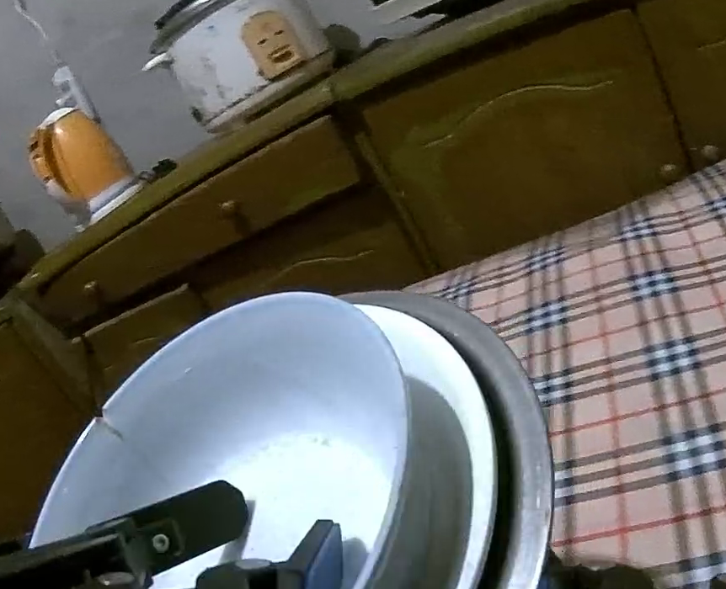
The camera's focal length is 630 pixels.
Q: how far away is the steel plate at 518,437 from the camera in this shot
Give it in cm. Say it as you would aloud.
A: Eleven centimetres.
Q: Judging from the image, how far is the spot at 67,321 from the steel plate at 518,437 (cm)? Say it as you would aloud.
A: One hundred twenty-one centimetres.
Q: Is the spot at 232,93 farther from the camera than the spot at 446,157? (Y/N)
A: Y.
Q: Along the viewing direction, how far away is the spot at 461,492 (cm)? Say it as you would aloud.
A: Eleven centimetres.
